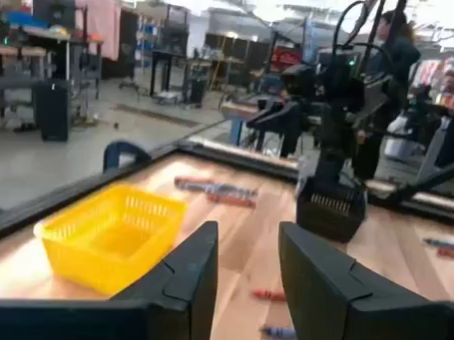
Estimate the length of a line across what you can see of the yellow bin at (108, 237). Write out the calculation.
Real size ≈ 16.9 cm
Edges: (53, 270), (183, 202)
Size in pixels = √((183 - 53)² + (270 - 202)²) = 147 px
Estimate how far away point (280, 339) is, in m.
0.317
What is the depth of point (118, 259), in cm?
30.1
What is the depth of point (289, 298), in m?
0.092
